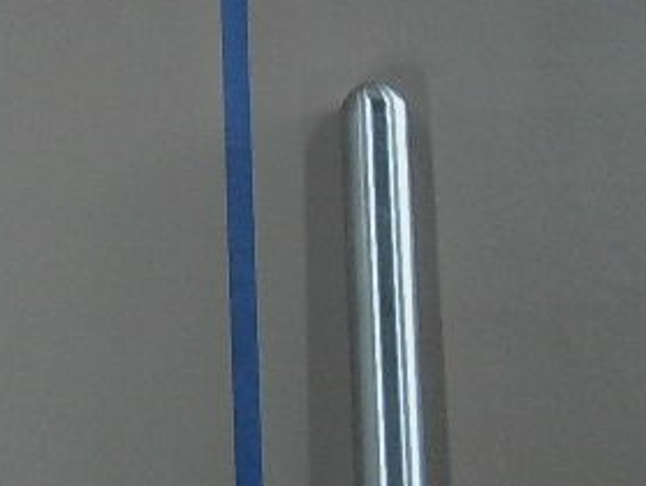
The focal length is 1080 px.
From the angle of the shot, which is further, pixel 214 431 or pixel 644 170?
pixel 644 170

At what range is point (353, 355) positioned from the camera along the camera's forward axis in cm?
39.7

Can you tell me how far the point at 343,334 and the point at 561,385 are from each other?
83 millimetres

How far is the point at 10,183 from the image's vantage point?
385 millimetres

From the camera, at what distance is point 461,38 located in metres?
0.41

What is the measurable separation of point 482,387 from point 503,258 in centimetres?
4.8

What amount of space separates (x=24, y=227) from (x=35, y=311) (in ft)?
0.10

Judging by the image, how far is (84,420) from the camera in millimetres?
388

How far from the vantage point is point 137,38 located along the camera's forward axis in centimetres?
39.2

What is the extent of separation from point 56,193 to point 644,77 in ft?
0.74

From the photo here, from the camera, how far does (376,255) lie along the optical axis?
1.280 ft

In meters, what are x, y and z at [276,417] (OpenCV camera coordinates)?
(-0.017, 0.063, 0.399)

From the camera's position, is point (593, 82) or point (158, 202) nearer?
point (158, 202)

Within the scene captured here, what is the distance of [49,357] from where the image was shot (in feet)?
1.27

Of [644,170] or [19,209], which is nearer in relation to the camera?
[19,209]

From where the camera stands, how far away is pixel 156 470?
0.39 meters

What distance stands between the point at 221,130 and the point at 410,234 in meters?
0.08

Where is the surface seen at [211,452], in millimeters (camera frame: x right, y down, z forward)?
(-41, 76, 395)

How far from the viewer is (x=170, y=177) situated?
394 mm

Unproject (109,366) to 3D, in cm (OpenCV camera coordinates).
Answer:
(-7.7, 4.5, 39.0)

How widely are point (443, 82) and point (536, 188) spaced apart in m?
0.05
